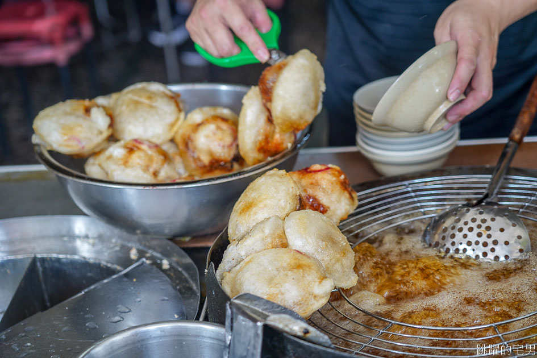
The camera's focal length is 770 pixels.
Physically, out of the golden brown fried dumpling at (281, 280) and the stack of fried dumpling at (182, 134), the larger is the stack of fried dumpling.
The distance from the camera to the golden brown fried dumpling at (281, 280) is 63 centimeters.
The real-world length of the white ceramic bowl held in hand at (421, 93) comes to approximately 11 centimeters.
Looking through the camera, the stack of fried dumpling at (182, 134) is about 90 centimeters away.
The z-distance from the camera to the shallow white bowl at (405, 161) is 95 centimeters.
